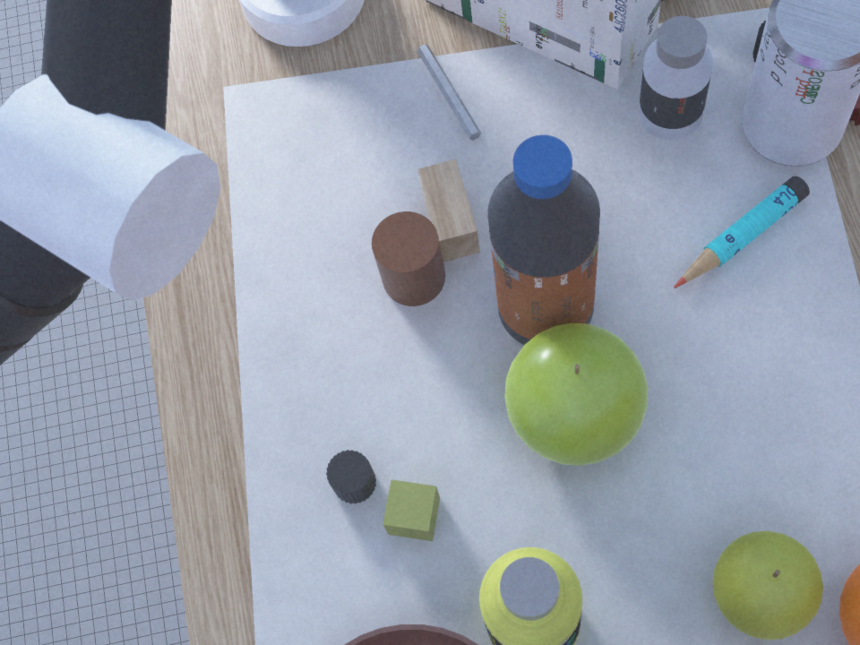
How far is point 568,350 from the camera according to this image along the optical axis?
739 millimetres

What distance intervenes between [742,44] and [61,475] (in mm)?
1003

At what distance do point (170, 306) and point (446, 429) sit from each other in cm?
20.4

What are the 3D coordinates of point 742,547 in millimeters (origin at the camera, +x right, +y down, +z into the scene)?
(173, 125, 718)

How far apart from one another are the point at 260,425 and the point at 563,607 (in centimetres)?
24.5

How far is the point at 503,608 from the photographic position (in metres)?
0.669

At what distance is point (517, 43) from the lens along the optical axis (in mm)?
906

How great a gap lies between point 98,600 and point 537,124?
0.885 metres

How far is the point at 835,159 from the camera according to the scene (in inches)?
33.63

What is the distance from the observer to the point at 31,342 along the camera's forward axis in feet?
5.316

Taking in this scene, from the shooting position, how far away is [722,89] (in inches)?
34.61

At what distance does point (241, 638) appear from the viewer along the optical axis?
0.773m

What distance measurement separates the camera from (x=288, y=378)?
830mm

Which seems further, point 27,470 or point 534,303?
point 27,470

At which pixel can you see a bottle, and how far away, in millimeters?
(544, 240), 688 millimeters

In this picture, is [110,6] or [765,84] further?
[765,84]

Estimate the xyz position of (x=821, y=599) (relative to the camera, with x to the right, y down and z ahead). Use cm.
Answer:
(21.5, 15.3, 71.4)
